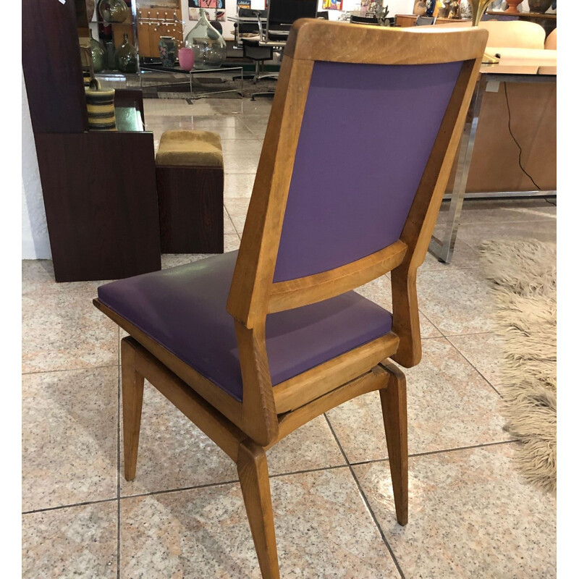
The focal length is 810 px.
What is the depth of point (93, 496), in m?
1.745
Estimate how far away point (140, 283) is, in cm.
160.6
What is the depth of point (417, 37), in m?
1.333
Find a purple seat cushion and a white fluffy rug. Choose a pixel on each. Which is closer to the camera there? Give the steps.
Purple seat cushion: at (213, 329), depth ~ 151.3 cm
White fluffy rug: at (528, 349), depth ~ 215.5 cm
Comparison: 151.3 < 215.5
Answer: purple seat cushion
